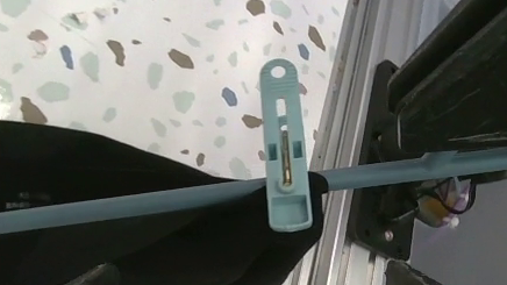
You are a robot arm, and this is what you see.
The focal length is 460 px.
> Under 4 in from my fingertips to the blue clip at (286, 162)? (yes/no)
Yes
